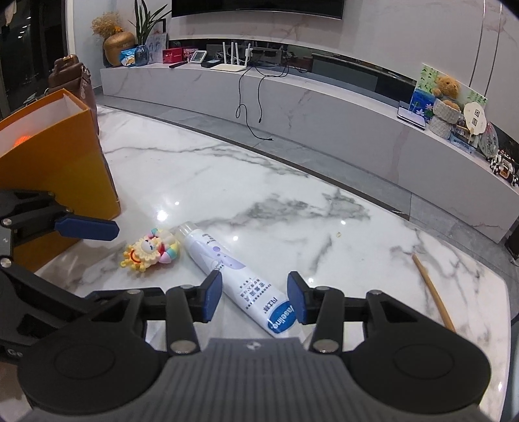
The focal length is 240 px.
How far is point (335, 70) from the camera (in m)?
1.121
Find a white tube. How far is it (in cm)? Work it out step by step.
Location: (269, 306)
Opposite edges: (228, 296), (251, 270)
Span in pixels = sqrt((251 - 228)^2 + (296 - 270)^2) = 35 px
True span: about 2.5 cm
Distance = focal length * true span / span in pixels = 240 * 2.5 / 35 = 17.1 cm
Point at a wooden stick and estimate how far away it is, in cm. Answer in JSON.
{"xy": [444, 314], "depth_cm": 15.9}
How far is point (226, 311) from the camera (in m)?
0.167
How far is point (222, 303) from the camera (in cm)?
17.1
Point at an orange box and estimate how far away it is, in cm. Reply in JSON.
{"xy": [62, 160], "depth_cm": 14.8}
